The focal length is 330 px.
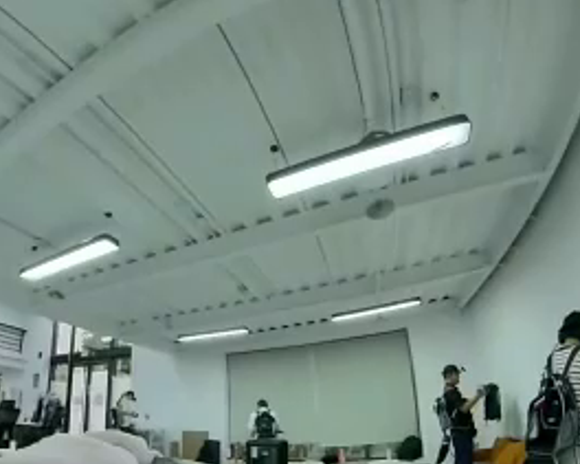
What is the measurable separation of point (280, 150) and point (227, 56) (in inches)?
30.11

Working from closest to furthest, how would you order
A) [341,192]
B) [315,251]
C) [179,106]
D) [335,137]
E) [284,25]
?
[284,25], [179,106], [335,137], [341,192], [315,251]

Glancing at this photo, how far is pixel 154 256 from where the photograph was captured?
3.128m

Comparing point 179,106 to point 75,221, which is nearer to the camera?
point 179,106

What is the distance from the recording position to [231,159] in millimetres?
2285

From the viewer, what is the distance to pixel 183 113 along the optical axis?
188.1 centimetres

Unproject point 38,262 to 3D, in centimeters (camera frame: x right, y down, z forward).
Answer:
(-213.7, 20.0, 234.0)

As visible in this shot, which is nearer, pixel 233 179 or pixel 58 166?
pixel 58 166

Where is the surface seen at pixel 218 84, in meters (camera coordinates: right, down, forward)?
(-0.335, -0.802, 1.789)

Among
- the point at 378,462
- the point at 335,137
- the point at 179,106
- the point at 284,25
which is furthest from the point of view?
the point at 378,462

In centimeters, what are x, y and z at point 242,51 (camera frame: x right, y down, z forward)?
(-17.8, -90.6, 166.6)

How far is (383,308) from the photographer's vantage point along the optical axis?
4461 mm

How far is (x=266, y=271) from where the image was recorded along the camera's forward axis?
3.938 meters

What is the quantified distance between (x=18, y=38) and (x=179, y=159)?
1213 mm

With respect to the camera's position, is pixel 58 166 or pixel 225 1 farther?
pixel 58 166

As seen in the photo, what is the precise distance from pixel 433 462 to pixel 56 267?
562.0 cm

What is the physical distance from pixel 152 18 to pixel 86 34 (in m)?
0.342

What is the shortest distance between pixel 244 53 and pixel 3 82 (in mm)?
1283

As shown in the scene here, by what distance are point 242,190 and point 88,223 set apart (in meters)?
1.330

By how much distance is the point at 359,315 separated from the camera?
4522 mm

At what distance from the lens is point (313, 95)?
199.5cm

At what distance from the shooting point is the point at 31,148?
171.8 cm

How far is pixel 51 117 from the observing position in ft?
4.525
